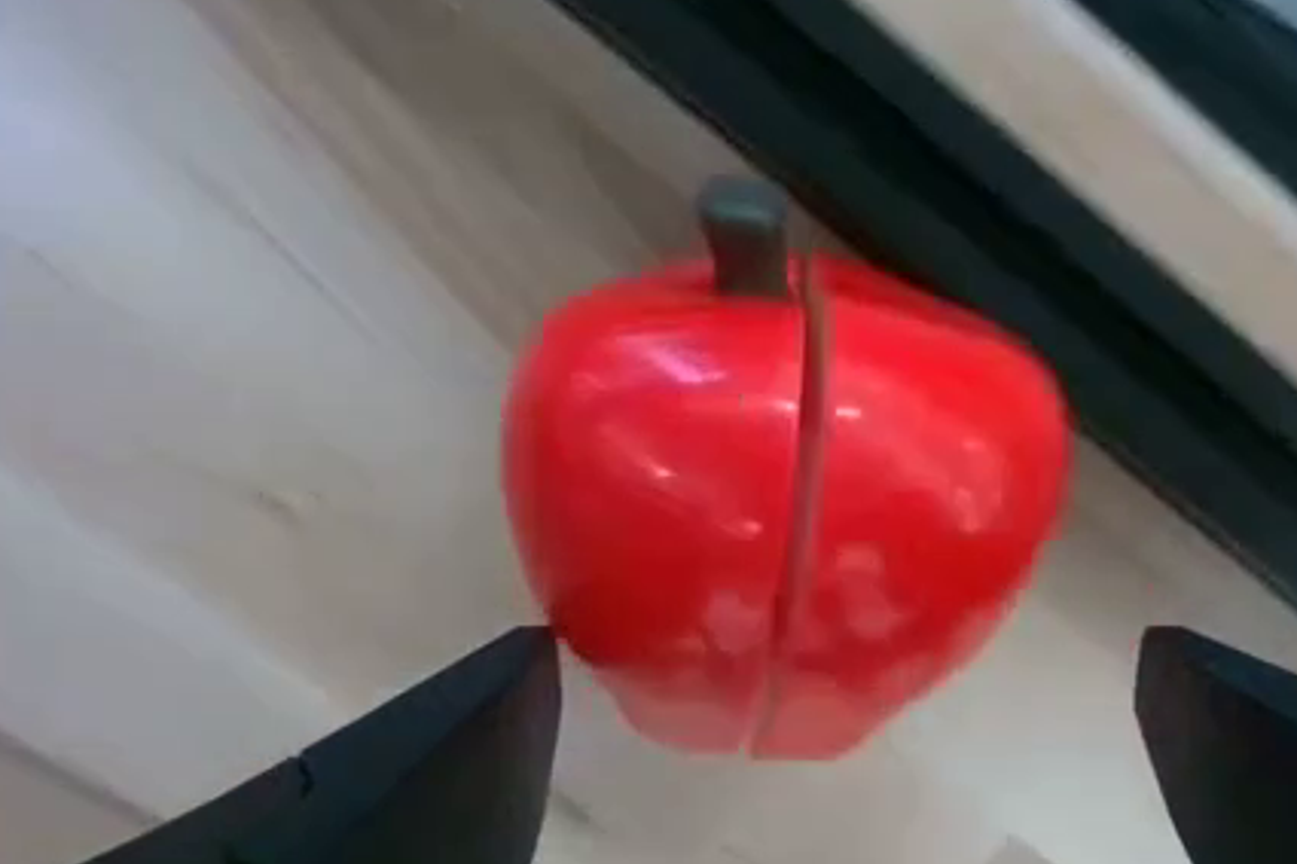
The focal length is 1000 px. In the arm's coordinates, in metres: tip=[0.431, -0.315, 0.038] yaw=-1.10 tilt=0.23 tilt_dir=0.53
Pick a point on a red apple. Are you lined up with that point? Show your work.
Red apple: at (782, 505)
Spot straight below the gripper: (881, 670)
Offset right in the picture ~ -0.010 m
Offset up in the picture ~ 0.020 m
Picture right, in the arm's axes = (cos(yaw), sin(yaw)) = (cos(-1.10), sin(-1.10)) = (0.454, -0.891)
Picture up, in the arm's axes = (-sin(yaw), cos(yaw)) = (0.891, 0.454)
Move = offset right * picture right + offset up * picture up = -0.010 * (0.454, -0.891) + 0.020 * (0.891, 0.454) = (0.013, 0.018) m
New position = tip + move = (0.431, -0.315) + (0.013, 0.018) = (0.444, -0.297) m
Distance to move = sqrt(0.013**2 + 0.018**2) = 0.022 m
Lined up (within 0.02 m)? 0.022 >= 0.02, so no
